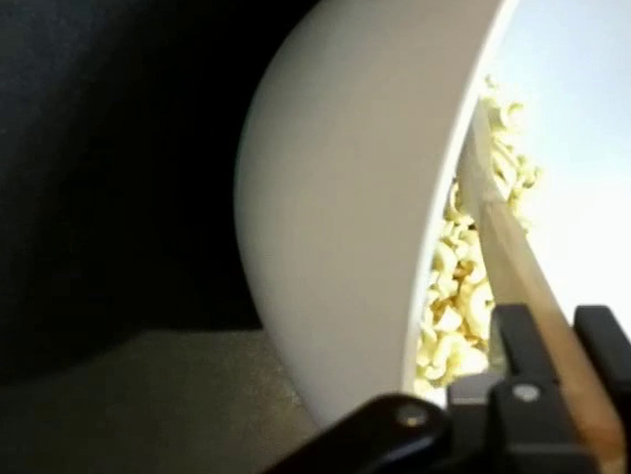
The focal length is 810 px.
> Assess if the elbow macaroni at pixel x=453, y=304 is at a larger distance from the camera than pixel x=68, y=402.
Yes.
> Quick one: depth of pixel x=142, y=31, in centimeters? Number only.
30.0
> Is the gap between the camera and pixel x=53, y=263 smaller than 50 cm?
Yes.
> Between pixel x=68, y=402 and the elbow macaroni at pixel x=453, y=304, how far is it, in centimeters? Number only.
17.3
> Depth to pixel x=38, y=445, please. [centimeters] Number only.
31.4
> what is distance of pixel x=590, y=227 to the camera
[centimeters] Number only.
41.3
